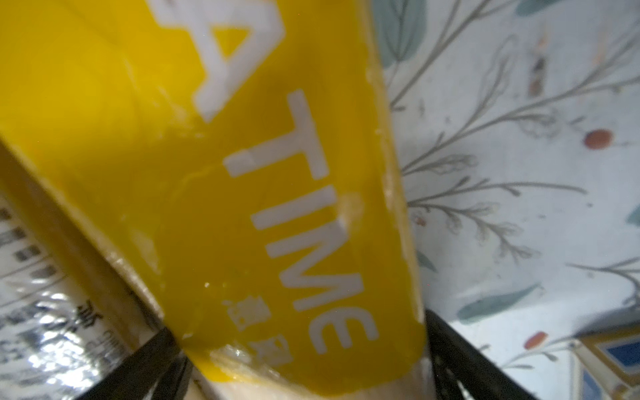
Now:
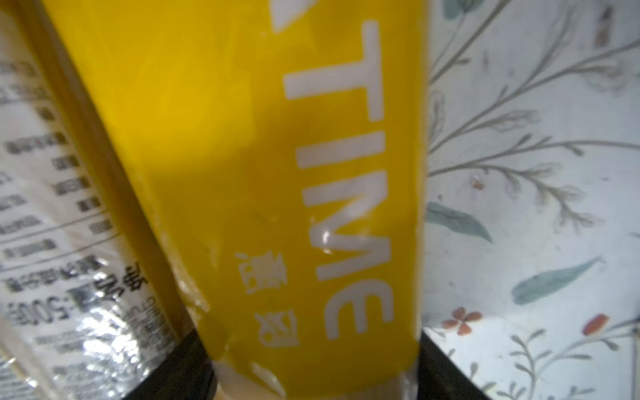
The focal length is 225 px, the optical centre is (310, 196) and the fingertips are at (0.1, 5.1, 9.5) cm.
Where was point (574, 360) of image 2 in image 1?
[518, 370]
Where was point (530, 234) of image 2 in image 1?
[472, 265]
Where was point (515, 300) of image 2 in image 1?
[461, 321]
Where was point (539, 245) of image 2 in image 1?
[481, 274]
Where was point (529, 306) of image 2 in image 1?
[474, 325]
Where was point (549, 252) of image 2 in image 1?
[491, 279]
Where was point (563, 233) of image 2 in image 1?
[503, 263]
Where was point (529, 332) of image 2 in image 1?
[475, 347]
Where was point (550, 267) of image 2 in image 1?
[492, 293]
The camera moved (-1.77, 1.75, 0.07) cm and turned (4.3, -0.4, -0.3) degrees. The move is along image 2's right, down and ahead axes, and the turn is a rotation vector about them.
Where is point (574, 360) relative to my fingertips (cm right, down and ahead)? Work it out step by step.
In image 1: (518, 370)
Lens distortion: small
Without the rotation = (518, 370) rotated by (-4.3, 0.4, 0.3) degrees = (534, 401)
Disparity in y = 401 - 360 = 41 px
Pixels from centre = 401 - 196 = 205 px
Depth = (focal length · move down - pixels from centre · move ahead) / disparity = (225 · 1.75 - 205 · 0.07) / 41 = (393.75 - 14.35) / 41 = 379.4 / 41 = 9.3 cm
Right of the camera ≈ 10.9 cm
Down from the camera ≈ 6.3 cm
Offset = (right, down, depth) - fingertips = (10.9, 6.3, 9.3) - (0.1, 5.1, 9.5) = (10.8, 1.2, -0.2) cm
Between the fingers? no
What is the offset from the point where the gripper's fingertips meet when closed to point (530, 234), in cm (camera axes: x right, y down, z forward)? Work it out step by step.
In image 1: (472, 265)
Lens distortion: small
Without the rotation = (472, 265) rotated by (-4.3, 0.4, 0.3) degrees = (478, 285)
Disparity in x = 478 - 530 = -52 px
Pixels from centre = 478 - 310 = 168 px
Depth = (focal length · move right - pixels from centre · move ahead) / disparity = (225 · (-1.77) - 168 · 0.07) / (-52) = (-398.25 - 11.76) / (-52) = -410.01 / (-52) = 7.9 cm
Right of the camera = (x - centre x) · depth / focal length = (530 - 310) · 7.9 / 225 = 7.7 cm
Down from the camera = (y - centre y) · depth / focal length = (234 - 196) · 7.9 / 225 = 1.3 cm
Offset = (right, down, depth) - fingertips = (7.7, 1.3, 7.9) - (0.1, 5.1, 9.5) = (7.6, -3.8, -1.6) cm
Between the fingers? no
